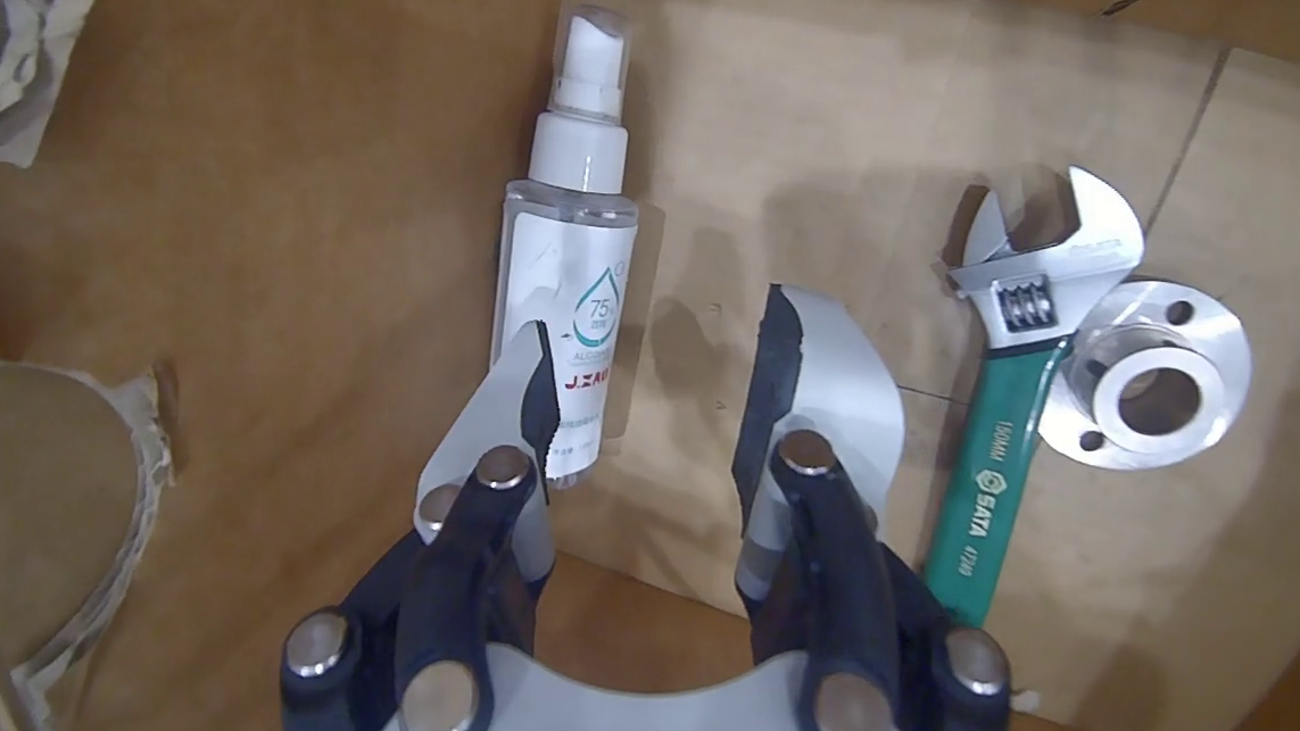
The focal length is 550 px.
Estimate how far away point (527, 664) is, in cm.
6.3
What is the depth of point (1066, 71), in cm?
13.2
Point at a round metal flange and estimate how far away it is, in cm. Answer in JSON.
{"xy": [1151, 382], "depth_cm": 13.6}
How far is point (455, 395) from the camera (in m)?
0.165
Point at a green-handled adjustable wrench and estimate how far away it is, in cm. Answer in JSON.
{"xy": [1029, 299], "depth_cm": 14.0}
